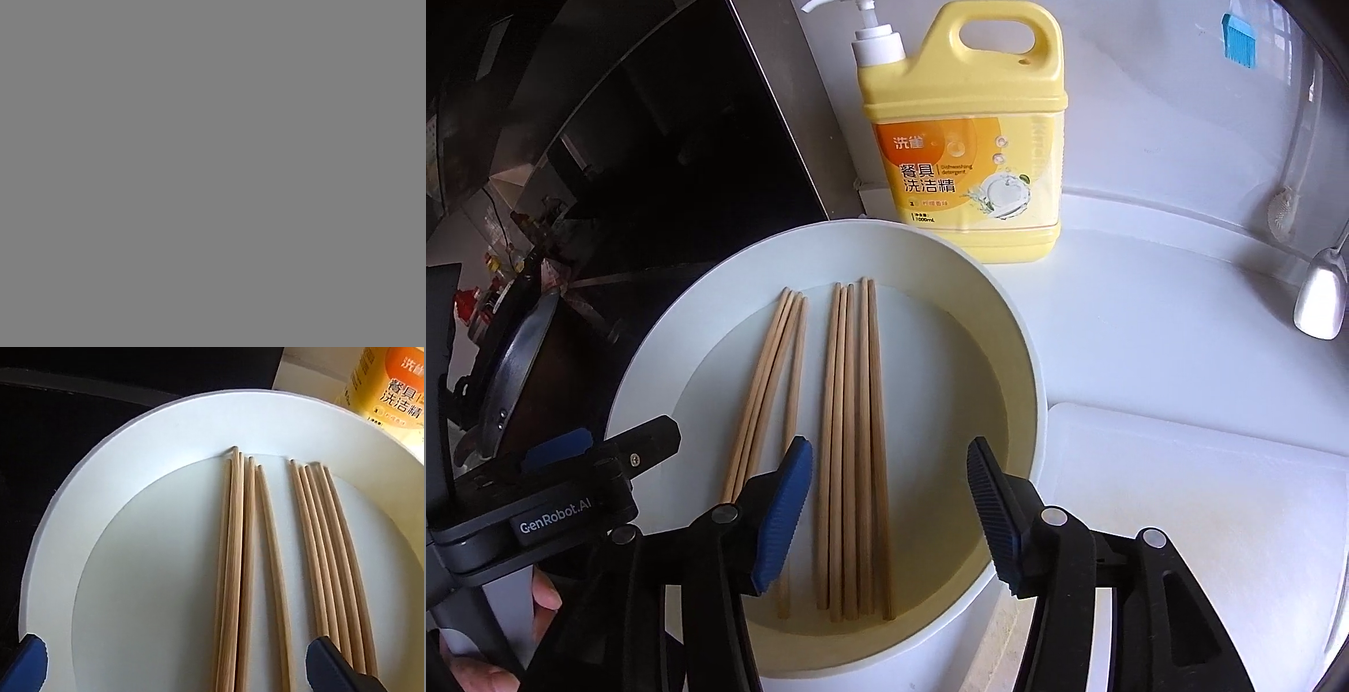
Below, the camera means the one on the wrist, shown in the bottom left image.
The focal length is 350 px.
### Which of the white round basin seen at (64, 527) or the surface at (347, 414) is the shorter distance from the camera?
white round basin seen at (64, 527)

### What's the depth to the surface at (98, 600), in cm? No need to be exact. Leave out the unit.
19

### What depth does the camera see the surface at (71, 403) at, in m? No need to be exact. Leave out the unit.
0.31

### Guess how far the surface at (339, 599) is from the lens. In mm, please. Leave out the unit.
214

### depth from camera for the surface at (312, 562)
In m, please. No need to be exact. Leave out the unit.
0.22

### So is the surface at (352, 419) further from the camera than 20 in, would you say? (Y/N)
N

